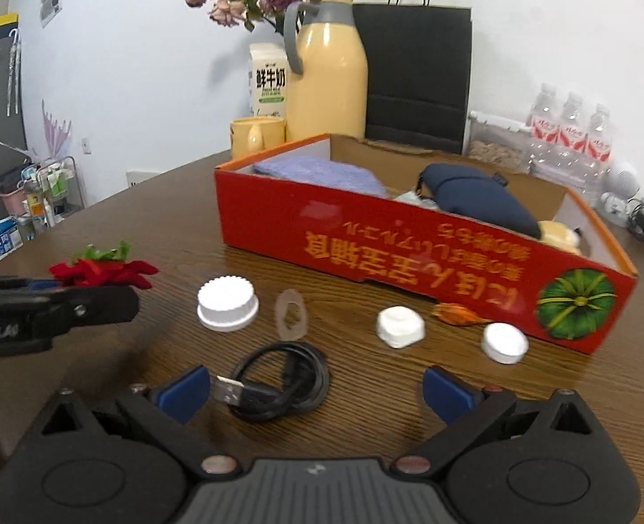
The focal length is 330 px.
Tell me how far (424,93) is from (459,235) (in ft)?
1.52

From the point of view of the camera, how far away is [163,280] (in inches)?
9.63

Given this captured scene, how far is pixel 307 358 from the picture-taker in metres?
0.15

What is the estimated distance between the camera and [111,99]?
104.3cm

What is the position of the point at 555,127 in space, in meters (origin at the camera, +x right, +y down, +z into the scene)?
(0.449, -0.272, 0.485)

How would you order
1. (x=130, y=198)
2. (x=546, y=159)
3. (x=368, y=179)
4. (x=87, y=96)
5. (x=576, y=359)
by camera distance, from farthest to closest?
1. (x=87, y=96)
2. (x=546, y=159)
3. (x=130, y=198)
4. (x=368, y=179)
5. (x=576, y=359)

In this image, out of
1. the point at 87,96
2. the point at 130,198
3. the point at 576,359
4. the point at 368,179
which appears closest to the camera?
the point at 576,359

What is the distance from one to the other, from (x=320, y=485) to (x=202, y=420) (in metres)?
0.12

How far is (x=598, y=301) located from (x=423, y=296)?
130 mm

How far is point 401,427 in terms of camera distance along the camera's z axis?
0.14 meters

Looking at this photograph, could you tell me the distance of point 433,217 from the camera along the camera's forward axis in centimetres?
19.2

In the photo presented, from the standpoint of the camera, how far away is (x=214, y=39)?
0.77 m

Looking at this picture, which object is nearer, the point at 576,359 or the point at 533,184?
the point at 576,359

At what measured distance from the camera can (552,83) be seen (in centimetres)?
47.8

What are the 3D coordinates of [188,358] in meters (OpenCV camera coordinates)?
(-0.079, 0.055, 0.178)

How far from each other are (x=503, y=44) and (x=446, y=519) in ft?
2.48

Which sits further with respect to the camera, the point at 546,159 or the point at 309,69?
the point at 546,159

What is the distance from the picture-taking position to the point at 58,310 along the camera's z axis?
0.307 feet

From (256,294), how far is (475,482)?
0.664 feet

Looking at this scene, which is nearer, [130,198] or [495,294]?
[495,294]

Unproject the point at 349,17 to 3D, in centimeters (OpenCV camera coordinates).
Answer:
(4.7, -41.2, 44.2)

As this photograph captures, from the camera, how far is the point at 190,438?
0.06 metres

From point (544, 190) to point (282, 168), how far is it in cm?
30.8
